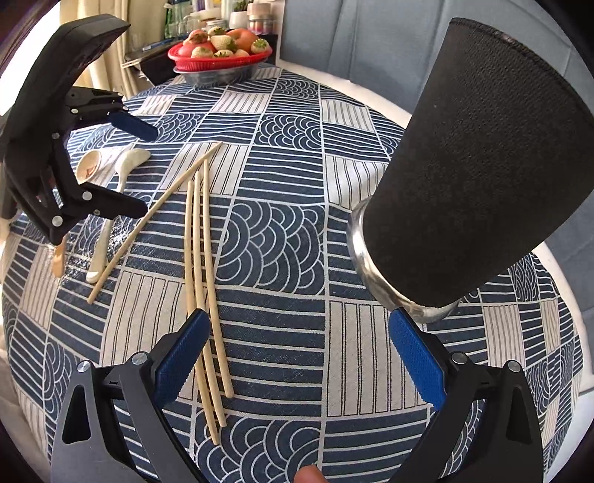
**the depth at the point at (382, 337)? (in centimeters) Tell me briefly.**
The camera is separated from the point at (382, 337) by 13.0 centimeters.

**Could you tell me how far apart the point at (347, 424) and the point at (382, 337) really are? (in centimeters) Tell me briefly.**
Straight-line distance, the point at (347, 424) to the point at (382, 337): 6.0 centimeters.

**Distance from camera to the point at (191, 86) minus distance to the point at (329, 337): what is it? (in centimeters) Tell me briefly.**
In this image, the point at (191, 86) is behind the point at (329, 337) by roughly 17.3 centimeters.

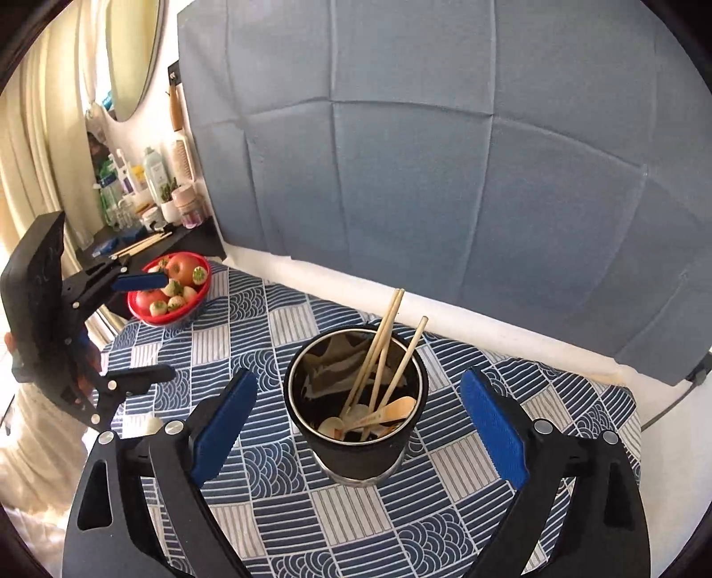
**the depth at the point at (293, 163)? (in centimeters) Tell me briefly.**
The camera is separated from the point at (293, 163) by 39.5 centimeters.

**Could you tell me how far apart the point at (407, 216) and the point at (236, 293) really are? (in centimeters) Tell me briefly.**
Straight-line distance, the point at (407, 216) to the point at (236, 293): 34.3 centimeters.

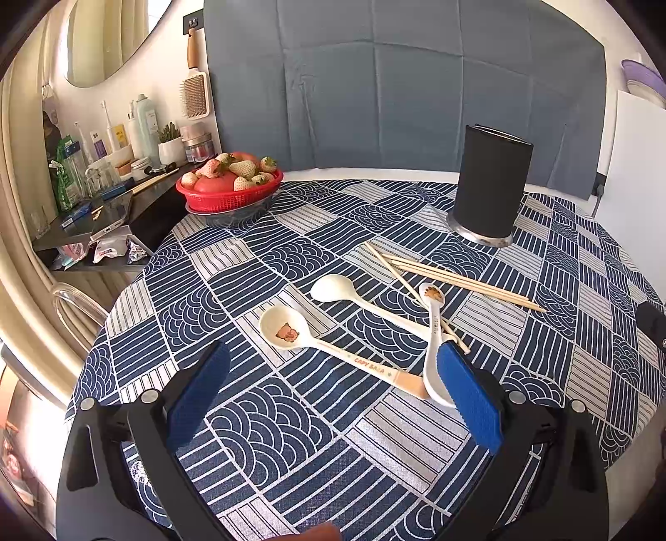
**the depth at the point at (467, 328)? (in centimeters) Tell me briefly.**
The camera is separated from the point at (467, 328) by 21.9 centimeters.

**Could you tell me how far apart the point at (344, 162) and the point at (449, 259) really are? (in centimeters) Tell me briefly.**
Straight-line distance, the point at (344, 162) to the point at (449, 259): 37.7 centimeters.

